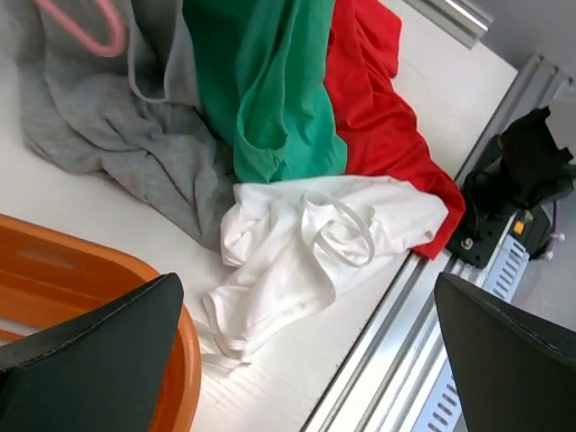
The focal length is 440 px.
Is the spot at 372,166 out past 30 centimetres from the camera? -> yes
